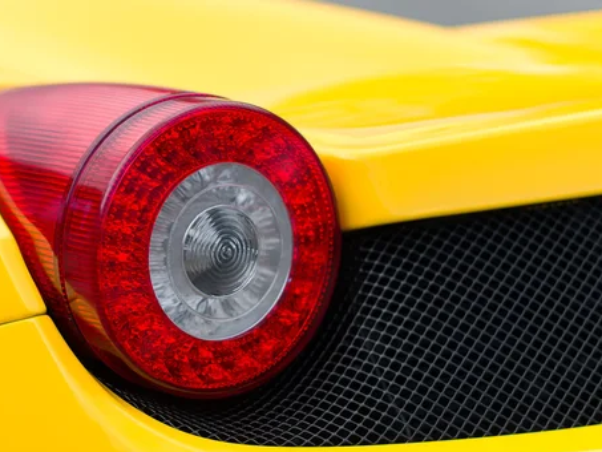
Seen from the camera, the red light rim lies at a depth of 96.5 cm.
The direct distance between the surface at <506, 218> and the surface at <56, 117> works out to 32.3 cm.
The distance from the camera to the silver center reflector is 98.9 cm.
The depth of the surface at <56, 117> is 102.6 cm.
Looking at the surface at <25, 416> and the surface at <506, 218>, what sits nearer the lens is the surface at <25, 416>.
The direct distance between the red light rim seen at <161, 182> and the silver center reflector seen at <221, 251> works out to 6.0 cm.
